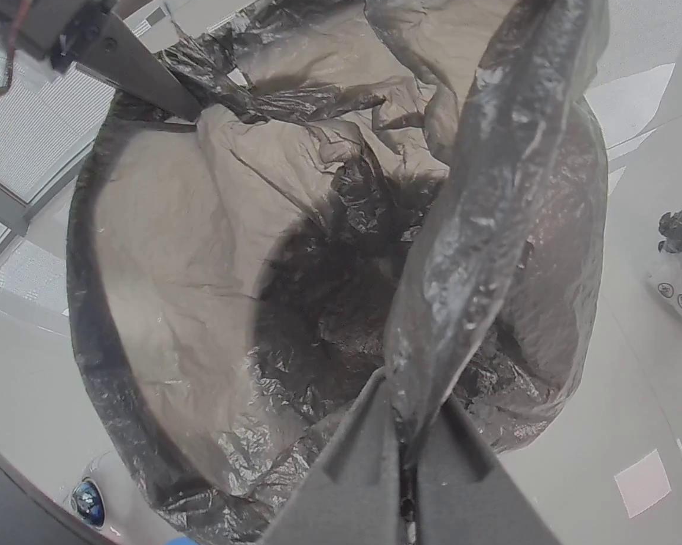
closer to camera: the spot at pixel x=665, y=374 or the spot at pixel x=671, y=112? Reply in plain English.
It looks like the spot at pixel x=665, y=374 is nearer.
closer to camera: the spot at pixel x=627, y=34 or the spot at pixel x=653, y=388? Reply in plain English.
It looks like the spot at pixel x=653, y=388 is nearer.
What's the distance to the spot at pixel x=640, y=302 from the camera position? Reply in plain English.
29.8 centimetres from the camera.
I'd like the distance from the camera to the spot at pixel x=173, y=36. Reply in plain English.
Around 28.2 centimetres.
I need the actual distance from the spot at pixel x=653, y=388 to the spot at pixel x=665, y=374, not the on-screen one. Reply in plain English.
I get 2.6 centimetres.
How far off is the spot at pixel x=650, y=278 from whoever took this picture? Reply in plain English.
The depth is 28.8 centimetres.
Could you work out the distance between the spot at pixel x=640, y=302 and the spot at pixel x=173, y=36? Reply in plain English.
It's about 69.5 centimetres.
